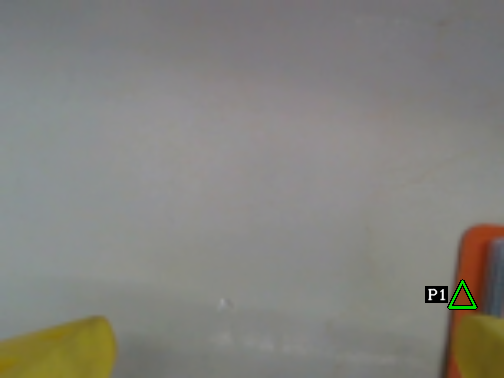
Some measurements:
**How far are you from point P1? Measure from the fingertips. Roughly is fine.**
3 inches.

